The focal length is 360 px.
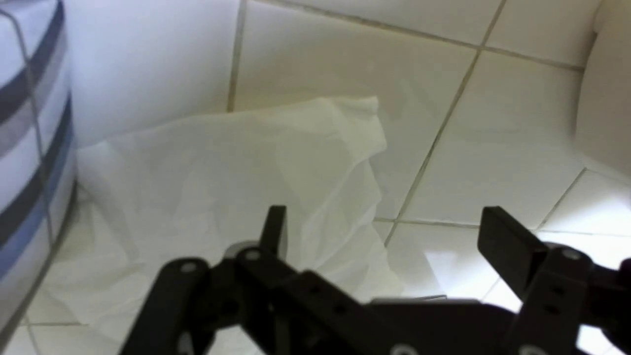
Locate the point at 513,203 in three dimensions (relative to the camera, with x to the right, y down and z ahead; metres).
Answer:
(0.130, 0.016, 0.240)

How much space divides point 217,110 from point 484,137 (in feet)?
0.477

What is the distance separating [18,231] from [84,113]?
5.8 cm

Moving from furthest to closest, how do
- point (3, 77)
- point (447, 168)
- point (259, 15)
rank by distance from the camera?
point (447, 168) > point (259, 15) > point (3, 77)

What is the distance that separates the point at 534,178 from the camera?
22.9 cm

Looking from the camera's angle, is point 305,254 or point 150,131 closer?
point 150,131

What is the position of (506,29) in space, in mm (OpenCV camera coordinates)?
(88, -70, 168)

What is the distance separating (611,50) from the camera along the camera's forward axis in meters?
0.163

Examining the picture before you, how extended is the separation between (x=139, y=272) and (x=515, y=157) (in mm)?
234

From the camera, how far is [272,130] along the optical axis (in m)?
0.165

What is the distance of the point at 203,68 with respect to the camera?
0.158 m

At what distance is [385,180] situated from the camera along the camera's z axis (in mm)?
211

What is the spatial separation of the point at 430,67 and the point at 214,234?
0.483 feet

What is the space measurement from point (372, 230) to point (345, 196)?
0.049 meters

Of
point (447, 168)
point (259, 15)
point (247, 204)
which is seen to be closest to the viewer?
point (259, 15)

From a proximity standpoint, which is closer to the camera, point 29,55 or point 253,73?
point 29,55

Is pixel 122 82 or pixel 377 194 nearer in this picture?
pixel 122 82

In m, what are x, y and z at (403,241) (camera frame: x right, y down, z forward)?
(0.058, 0.042, 0.246)

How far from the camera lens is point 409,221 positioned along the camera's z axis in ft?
0.770

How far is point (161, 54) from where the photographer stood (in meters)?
0.152

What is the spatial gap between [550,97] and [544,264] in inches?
4.91

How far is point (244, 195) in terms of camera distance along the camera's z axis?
18.9 centimetres

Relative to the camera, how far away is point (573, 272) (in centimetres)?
10.5
